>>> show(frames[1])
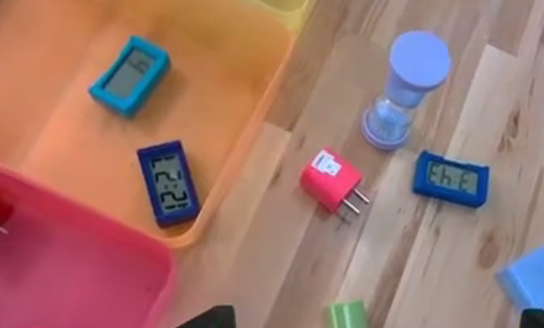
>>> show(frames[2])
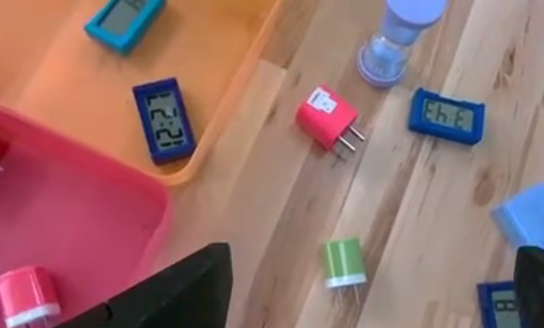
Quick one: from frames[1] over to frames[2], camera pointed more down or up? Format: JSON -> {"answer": "down"}
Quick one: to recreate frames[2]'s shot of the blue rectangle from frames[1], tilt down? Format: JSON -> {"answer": "yes"}
